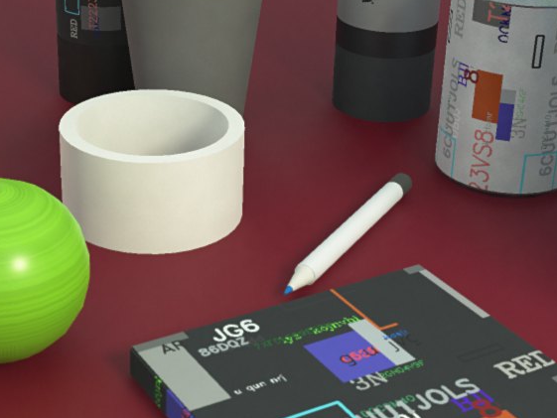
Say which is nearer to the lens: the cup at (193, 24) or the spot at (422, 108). the cup at (193, 24)
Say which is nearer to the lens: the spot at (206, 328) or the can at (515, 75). the spot at (206, 328)
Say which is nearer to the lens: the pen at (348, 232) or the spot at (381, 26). the pen at (348, 232)
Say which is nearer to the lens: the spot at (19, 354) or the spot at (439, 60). the spot at (19, 354)
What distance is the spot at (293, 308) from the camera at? 54.2cm
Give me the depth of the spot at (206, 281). 58.5cm
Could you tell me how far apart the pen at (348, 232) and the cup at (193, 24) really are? 14.3cm
